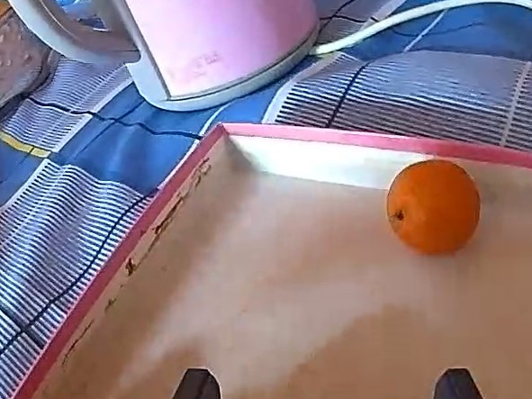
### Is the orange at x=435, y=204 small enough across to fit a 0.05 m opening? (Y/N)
Y.

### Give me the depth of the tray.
~0.244 m.

